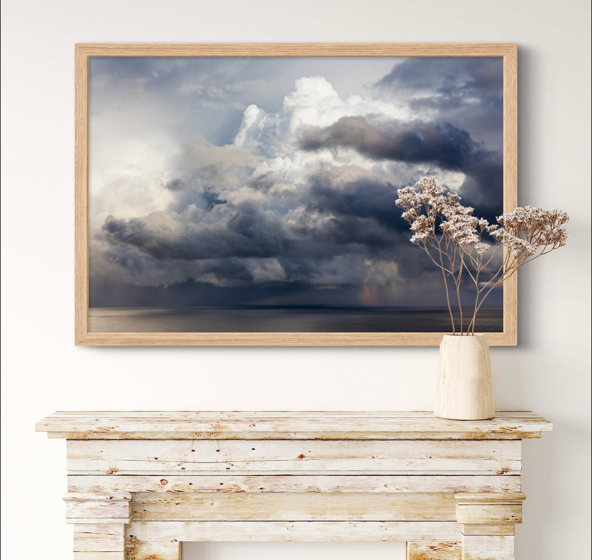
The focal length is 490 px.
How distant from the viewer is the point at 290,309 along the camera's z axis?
4.53ft

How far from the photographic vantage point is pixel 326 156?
1.39m

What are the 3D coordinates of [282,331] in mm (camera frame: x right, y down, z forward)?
(-37, 146, 1375)

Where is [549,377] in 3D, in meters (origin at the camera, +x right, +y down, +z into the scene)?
(0.72, 0.28, 1.39)

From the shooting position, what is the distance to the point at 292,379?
139 centimetres

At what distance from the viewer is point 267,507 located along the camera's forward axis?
51.5 inches

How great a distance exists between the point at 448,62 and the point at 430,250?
1.76 ft

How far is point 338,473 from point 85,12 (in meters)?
1.46

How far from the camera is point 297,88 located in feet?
4.57

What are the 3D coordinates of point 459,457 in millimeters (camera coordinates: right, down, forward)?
(422, 459, 1266)

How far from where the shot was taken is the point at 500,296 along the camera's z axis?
1.38m

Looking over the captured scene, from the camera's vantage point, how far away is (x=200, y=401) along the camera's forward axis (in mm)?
1389

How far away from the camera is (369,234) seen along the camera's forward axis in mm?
1382

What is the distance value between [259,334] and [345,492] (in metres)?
0.48

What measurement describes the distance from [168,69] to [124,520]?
123 centimetres

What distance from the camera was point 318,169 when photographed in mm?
1388

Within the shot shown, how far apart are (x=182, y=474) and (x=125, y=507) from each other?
0.17 metres

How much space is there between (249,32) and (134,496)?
1.32 metres
